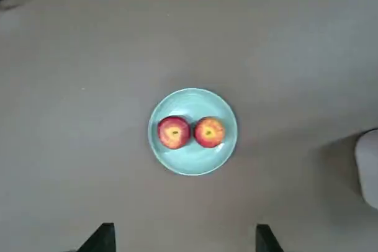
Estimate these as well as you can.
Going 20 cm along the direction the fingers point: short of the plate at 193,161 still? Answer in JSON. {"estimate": true}
